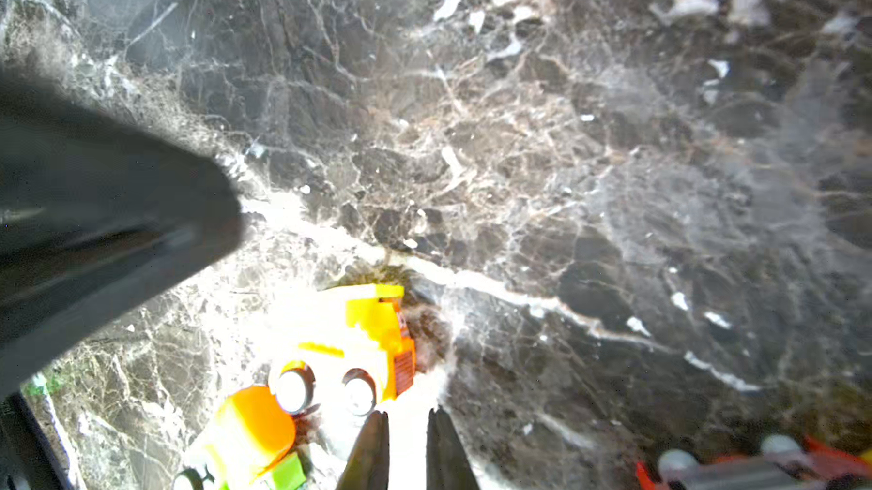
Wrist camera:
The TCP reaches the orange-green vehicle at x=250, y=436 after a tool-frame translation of 2 inches left, 1 inch down and 1 inch forward.
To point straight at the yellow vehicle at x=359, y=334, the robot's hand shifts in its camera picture up.
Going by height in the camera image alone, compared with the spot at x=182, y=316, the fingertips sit lower.
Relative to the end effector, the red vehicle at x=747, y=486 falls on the right.
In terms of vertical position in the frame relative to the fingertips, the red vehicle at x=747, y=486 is further down.
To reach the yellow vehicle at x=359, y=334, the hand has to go left.
